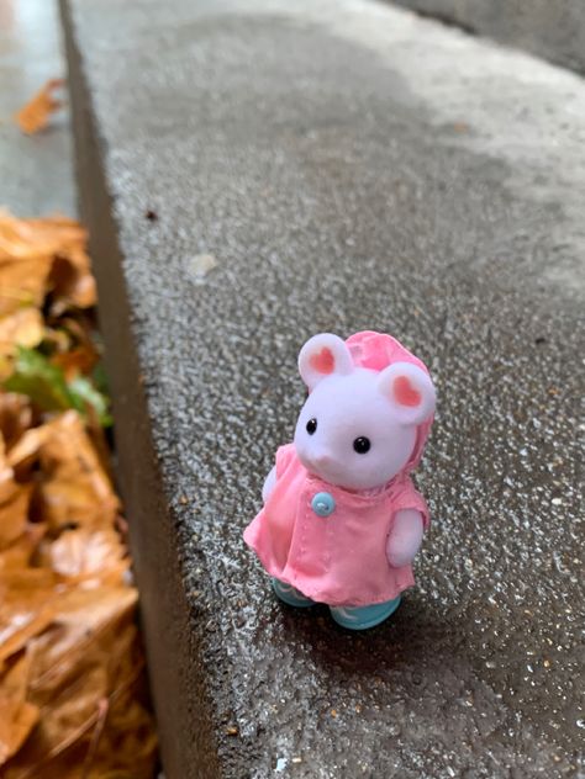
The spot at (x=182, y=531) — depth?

Approximately 34 centimetres.

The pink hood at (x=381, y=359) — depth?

Approximately 28 centimetres.

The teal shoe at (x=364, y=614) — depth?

Approximately 30 centimetres.

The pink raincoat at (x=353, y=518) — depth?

Approximately 28 centimetres.

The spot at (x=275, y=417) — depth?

Approximately 38 centimetres.

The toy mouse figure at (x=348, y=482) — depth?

Approximately 28 centimetres.

